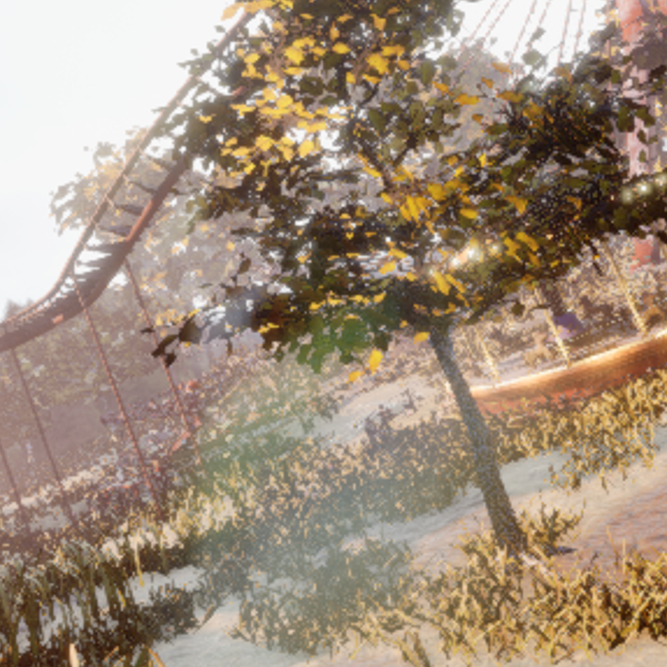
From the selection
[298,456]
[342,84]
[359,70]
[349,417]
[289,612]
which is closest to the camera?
[359,70]

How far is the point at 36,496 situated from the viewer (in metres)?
48.4

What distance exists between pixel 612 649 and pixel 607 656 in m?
0.14

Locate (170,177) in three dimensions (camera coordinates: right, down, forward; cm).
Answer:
(-520, -493, 2243)

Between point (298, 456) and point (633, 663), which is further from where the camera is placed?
point (298, 456)

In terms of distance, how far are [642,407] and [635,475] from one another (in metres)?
3.27

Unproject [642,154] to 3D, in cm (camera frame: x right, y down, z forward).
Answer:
(304, -187, 815)

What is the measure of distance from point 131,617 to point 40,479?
49067 mm

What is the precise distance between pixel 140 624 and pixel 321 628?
2623 mm

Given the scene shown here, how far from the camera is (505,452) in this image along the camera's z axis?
14611mm

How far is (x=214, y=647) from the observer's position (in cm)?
865

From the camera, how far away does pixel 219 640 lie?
29.2 feet

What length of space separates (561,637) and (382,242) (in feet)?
11.4

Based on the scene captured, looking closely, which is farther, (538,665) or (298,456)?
(298,456)

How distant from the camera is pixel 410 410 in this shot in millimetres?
30076

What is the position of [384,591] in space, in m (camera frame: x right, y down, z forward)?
(0.49, 3.05, 9.54)

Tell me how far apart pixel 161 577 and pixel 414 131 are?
901 centimetres

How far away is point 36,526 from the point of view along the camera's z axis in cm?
3638

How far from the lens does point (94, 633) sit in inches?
382

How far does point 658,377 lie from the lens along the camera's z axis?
15.7 metres

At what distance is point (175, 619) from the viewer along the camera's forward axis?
984 centimetres

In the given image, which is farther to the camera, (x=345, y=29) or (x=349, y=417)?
(x=349, y=417)

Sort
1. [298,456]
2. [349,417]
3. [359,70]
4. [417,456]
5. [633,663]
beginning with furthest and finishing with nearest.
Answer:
[349,417] > [298,456] > [417,456] > [359,70] > [633,663]
